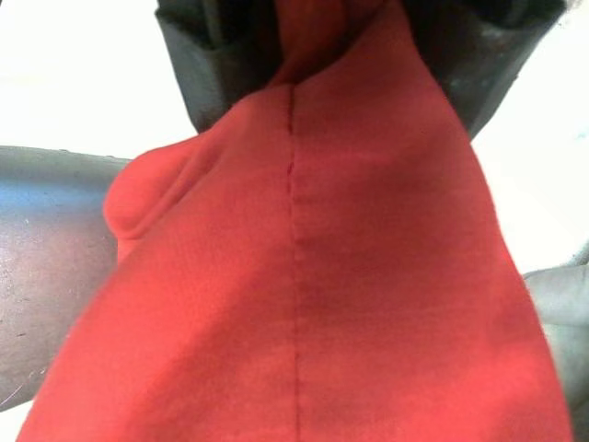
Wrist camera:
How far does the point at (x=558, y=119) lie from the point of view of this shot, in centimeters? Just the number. 64.0
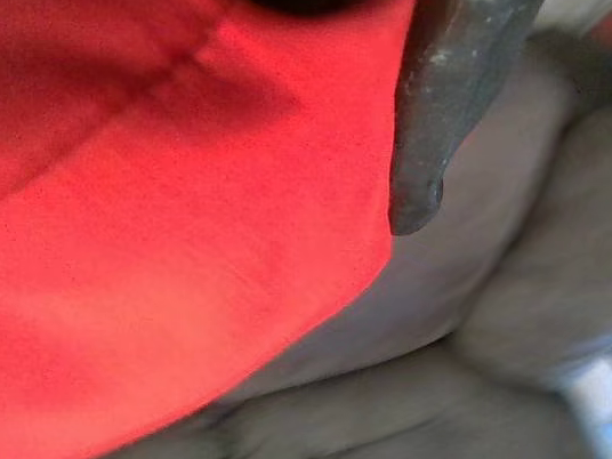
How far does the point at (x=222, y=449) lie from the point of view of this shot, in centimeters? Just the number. 80.9
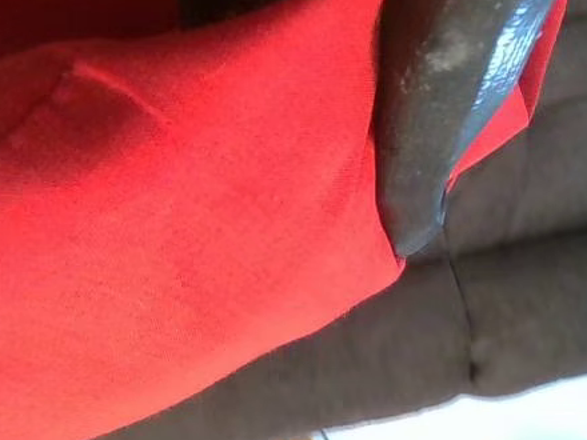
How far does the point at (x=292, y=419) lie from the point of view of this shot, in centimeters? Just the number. 68.7
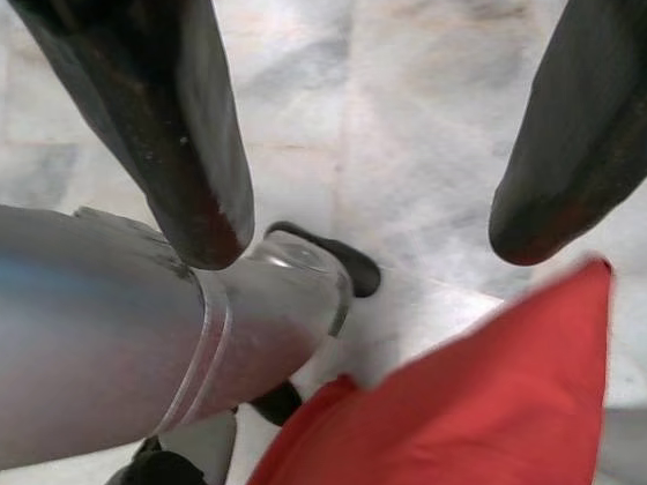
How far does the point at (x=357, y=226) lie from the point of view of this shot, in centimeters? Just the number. 66.5
